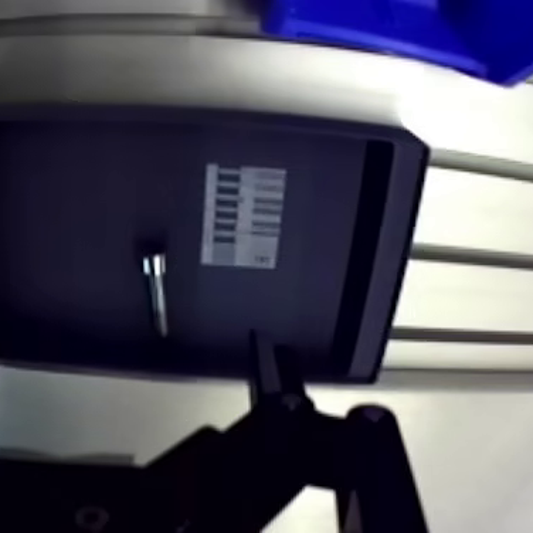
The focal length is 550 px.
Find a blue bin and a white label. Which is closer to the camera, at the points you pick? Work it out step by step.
Blue bin: pixel (499, 40), depth ≈ 17.6 cm
White label: pixel (244, 199), depth ≈ 24.7 cm
Depths: 17.6 < 24.7
Answer: blue bin
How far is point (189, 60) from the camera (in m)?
0.22
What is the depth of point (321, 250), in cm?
25.8
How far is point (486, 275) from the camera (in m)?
0.27
